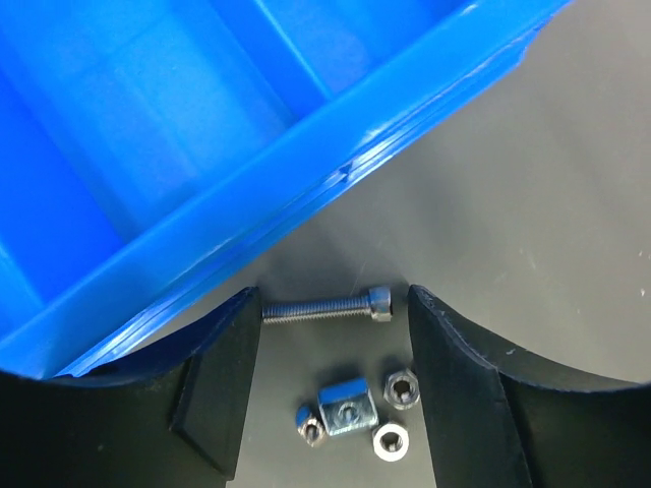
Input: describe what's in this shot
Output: Two black gripper fingers sit on either side of a metal bolt on a grey surface, with a few small nut-like metal parts below it and a blue plastic tray with dividers at the upper left.
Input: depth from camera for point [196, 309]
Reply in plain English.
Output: Roughly 15.3 centimetres.
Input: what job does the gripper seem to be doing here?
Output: picking up or sorting small hardware
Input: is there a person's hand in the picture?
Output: no, none in view
